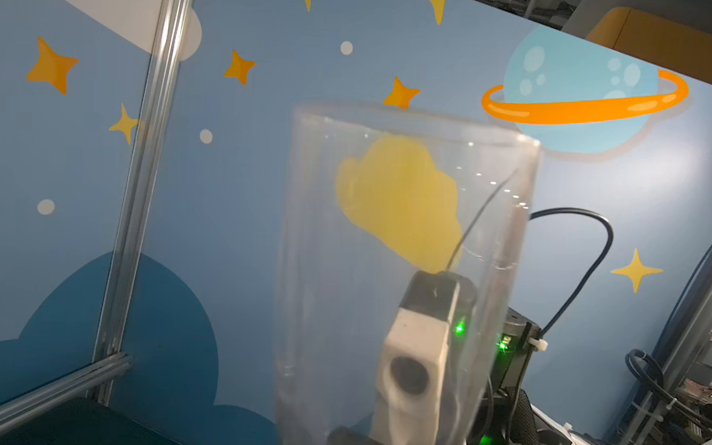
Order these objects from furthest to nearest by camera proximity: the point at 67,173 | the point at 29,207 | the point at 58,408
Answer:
the point at 58,408, the point at 67,173, the point at 29,207

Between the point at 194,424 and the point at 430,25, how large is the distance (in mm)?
889

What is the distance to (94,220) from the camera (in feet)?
2.242

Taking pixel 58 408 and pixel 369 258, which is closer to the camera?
pixel 369 258

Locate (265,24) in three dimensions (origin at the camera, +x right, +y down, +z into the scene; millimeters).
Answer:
(-159, -319, 704)

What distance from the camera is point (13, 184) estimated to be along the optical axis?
0.539m

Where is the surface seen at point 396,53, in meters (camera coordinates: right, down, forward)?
(0.071, -0.263, 0.665)

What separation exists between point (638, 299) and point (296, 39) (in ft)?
2.430

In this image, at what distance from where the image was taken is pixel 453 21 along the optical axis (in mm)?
647

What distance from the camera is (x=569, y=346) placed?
0.627m

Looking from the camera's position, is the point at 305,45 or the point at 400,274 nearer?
the point at 400,274

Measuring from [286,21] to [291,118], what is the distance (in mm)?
151

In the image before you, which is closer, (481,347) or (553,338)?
(481,347)

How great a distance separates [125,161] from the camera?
71.3 cm

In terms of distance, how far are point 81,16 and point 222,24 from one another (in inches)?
8.44

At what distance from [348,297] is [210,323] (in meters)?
0.772

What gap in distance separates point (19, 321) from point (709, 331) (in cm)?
114.4

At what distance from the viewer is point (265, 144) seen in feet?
2.342

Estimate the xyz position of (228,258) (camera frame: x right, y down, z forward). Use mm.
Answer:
(-260, 75, 739)

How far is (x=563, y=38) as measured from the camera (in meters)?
0.619

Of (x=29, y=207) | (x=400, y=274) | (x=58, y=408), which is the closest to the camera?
(x=400, y=274)

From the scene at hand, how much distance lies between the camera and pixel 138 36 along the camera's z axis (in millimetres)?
671

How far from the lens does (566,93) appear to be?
2.032 feet
